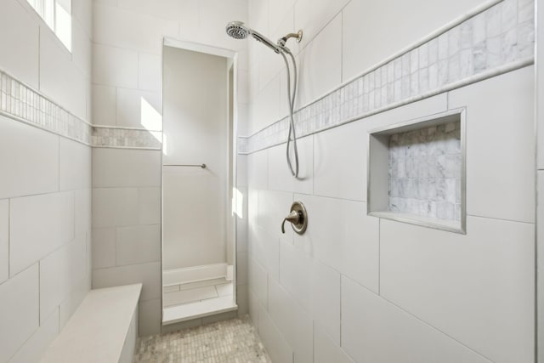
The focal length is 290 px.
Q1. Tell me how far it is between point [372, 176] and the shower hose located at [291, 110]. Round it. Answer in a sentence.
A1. The actual distance between point [372, 176] and the shower hose located at [291, 110] is close to 0.53m.

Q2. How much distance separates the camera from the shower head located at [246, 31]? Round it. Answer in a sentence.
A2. The shower head located at [246, 31] is at a depth of 1.29m.

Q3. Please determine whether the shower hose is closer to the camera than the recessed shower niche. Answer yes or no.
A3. No.

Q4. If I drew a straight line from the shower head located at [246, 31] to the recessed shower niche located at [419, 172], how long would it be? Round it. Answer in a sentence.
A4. The distance of the shower head located at [246, 31] from the recessed shower niche located at [419, 172] is about 0.94m.

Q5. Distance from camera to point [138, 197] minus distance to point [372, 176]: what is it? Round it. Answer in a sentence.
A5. Point [138, 197] is more remote from the camera than point [372, 176] by 0.92m.

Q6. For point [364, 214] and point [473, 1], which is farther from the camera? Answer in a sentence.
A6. When point [364, 214] and point [473, 1] are compared by camera distance, the farther is point [364, 214].

